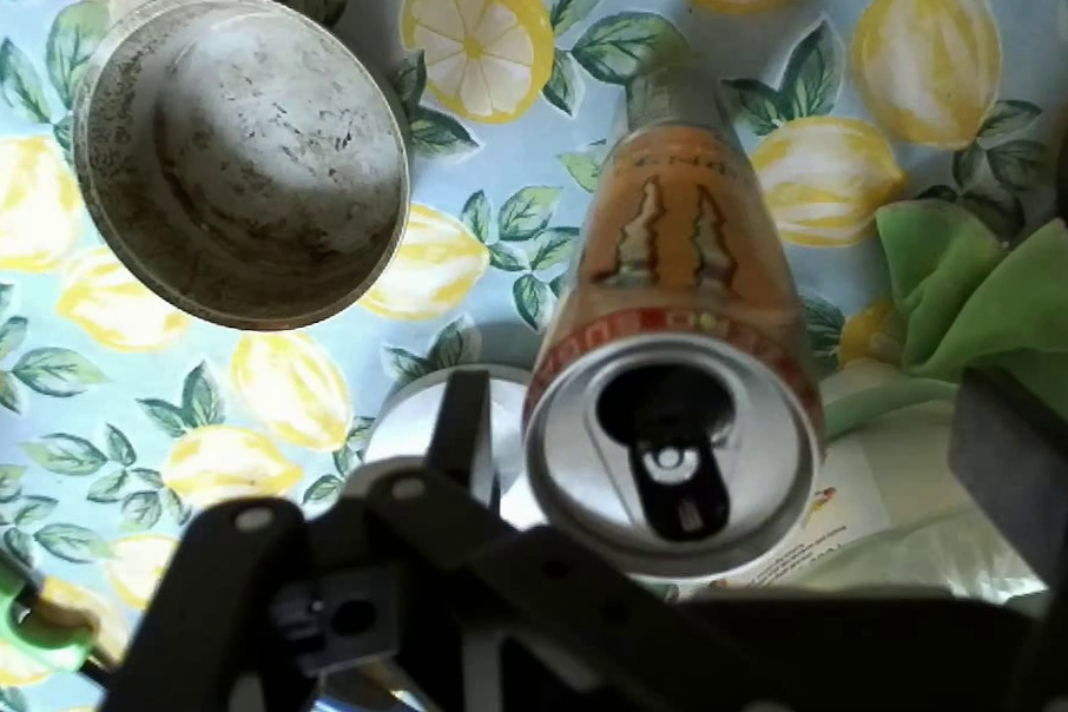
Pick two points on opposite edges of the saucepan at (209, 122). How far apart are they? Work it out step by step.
True span ≈ 14.7 cm
Edges: (90, 210), (331, 33)
Span in the image = √((331 - 90)² + (210 - 33)²) = 299 px
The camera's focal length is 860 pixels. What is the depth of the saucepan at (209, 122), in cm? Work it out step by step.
Depth = focal length · true span / span in the image = 860 · 14.7 / 299 = 42.3 cm
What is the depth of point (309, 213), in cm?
47.0
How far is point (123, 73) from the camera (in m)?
0.415
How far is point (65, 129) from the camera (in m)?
0.468
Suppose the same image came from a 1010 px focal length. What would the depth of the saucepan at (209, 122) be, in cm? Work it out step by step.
Depth = focal length · true span / span in the image = 1010 · 14.7 / 299 = 49.7 cm
